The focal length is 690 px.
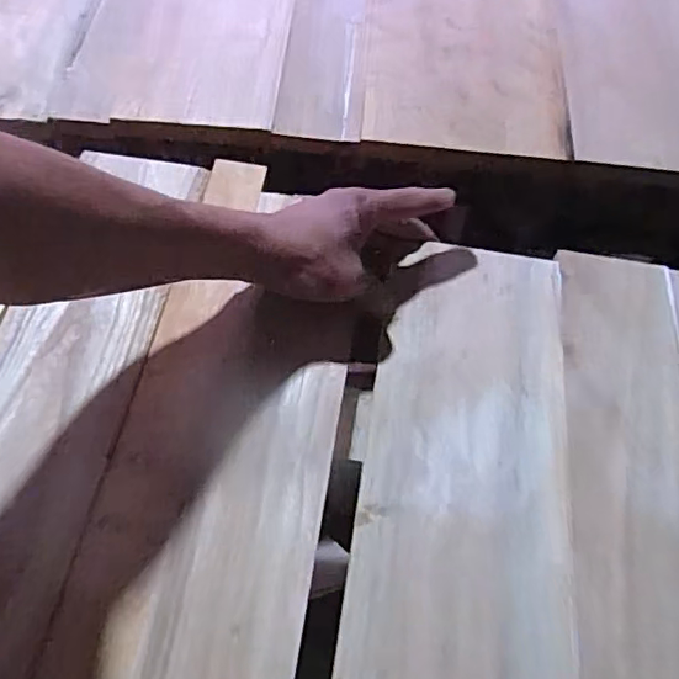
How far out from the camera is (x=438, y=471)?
45.3 cm

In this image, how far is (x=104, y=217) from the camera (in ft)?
1.150

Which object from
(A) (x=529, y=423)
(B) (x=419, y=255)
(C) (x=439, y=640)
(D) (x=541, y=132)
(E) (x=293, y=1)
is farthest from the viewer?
(E) (x=293, y=1)

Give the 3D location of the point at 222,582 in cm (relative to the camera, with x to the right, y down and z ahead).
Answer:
(-7.0, 13.6, 40.7)

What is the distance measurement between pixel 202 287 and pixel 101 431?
0.123m

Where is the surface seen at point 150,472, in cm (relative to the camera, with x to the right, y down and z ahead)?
(-12.1, 8.2, 43.7)

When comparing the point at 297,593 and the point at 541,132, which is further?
the point at 541,132

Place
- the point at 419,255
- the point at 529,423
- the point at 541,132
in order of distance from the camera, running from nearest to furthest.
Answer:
the point at 529,423
the point at 419,255
the point at 541,132

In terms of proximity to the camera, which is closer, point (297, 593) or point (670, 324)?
point (297, 593)

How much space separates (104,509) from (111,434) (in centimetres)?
4.8

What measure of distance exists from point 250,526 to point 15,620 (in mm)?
140

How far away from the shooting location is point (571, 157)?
0.588m

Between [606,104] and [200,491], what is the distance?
18.92 inches

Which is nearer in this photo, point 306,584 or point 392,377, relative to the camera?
point 306,584

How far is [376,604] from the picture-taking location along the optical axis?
40.7cm

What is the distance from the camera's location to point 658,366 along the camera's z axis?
504mm

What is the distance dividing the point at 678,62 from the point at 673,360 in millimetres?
322

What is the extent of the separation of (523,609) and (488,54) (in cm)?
48.5

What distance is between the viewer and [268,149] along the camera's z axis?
23.10 inches

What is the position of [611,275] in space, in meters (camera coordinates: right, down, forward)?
(0.200, -0.051, 0.537)

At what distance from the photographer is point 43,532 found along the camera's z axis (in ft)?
1.359

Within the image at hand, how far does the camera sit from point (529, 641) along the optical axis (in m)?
0.402

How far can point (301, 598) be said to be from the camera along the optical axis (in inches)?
16.05
